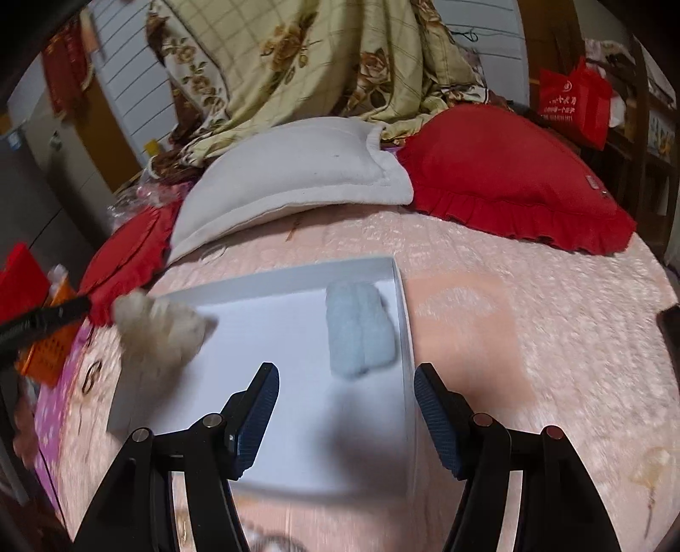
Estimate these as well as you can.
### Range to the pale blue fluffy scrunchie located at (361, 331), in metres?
0.194 metres

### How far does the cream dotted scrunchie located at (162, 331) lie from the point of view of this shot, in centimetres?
23.7 centimetres

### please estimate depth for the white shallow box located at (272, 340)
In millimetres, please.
253 millimetres

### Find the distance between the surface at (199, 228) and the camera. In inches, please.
13.9 inches

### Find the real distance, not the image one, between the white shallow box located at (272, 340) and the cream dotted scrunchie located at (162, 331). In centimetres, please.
12.9 centimetres

